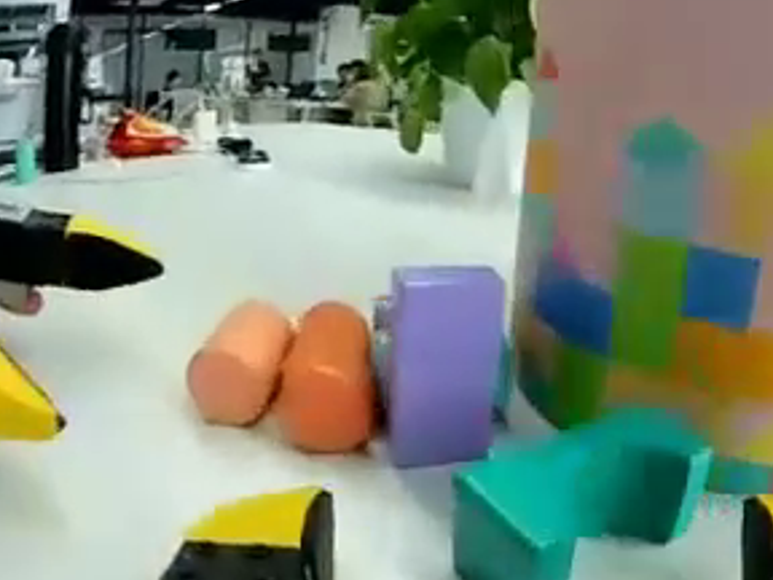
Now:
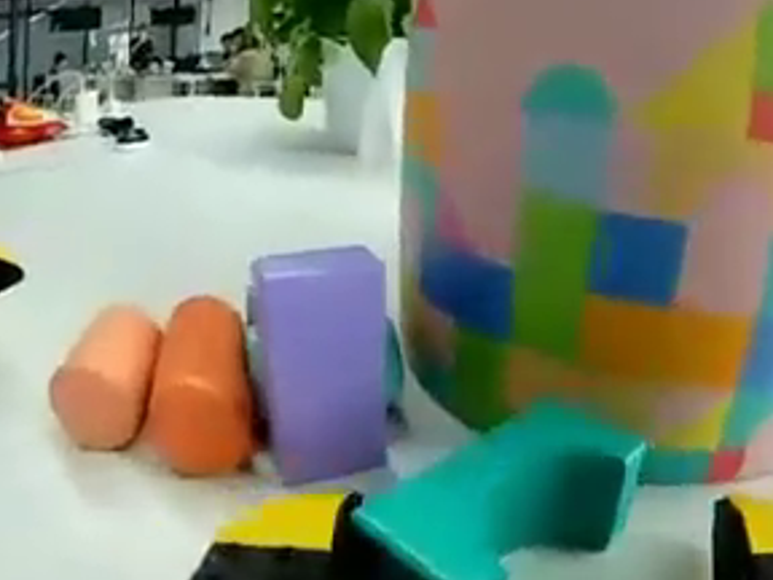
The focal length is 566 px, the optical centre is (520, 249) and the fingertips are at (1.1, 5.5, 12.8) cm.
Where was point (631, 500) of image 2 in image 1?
[696, 501]
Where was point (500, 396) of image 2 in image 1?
[593, 404]
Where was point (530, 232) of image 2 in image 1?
[627, 261]
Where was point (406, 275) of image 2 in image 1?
[519, 295]
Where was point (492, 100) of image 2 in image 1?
[599, 146]
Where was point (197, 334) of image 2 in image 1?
[327, 333]
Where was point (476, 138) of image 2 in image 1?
[585, 178]
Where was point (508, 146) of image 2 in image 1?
[611, 186]
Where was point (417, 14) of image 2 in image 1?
[541, 69]
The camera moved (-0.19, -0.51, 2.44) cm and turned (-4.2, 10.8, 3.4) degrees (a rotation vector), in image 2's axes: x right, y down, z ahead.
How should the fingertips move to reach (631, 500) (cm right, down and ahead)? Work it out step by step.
In image 1: (696, 501)
Lens distortion: too large to triangulate
Depth by eye ≈ 12.0 cm
Right of the camera ≈ 2.6 cm
Down from the camera ≈ 5.8 cm
From the fingertips = (right, down, depth) − fingertips = (2.6, 5.8, 12.0) − (1.1, 5.5, 12.8) = (1.5, 0.3, -0.8) cm
Between the fingers? yes
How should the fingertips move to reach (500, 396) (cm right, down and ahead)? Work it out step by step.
In image 1: (593, 404)
Lens distortion: small
Without the rotation = (593, 404) rotated by (4.2, -10.8, -3.4) degrees = (493, 358)
Parallax in y = 358 − 396 = -38 px
Pixels from centre = 358 − 249 = 109 px
Depth = (focal length × move down − pixels from centre × move ahead) / parallax = (566 × (-0.51) − 109 × 2.44) / (-38) = (-288.66 − 265.96) / (-38) = -554.62 / (-38) = 14.6 cm
Right of the camera = (x − centre x) × depth / focal length = (500 − 520) × 14.6 / 566 = -0.5 cm
Down from the camera = (y − centre y) × depth / focal length = (396 − 249) × 14.6 / 566 = 3.8 cm
From the fingertips = (right, down, depth) − fingertips = (-0.5, 3.8, 14.6) − (1.1, 5.5, 12.8) = (-1.6, -1.7, 1.8) cm
Between the fingers? no
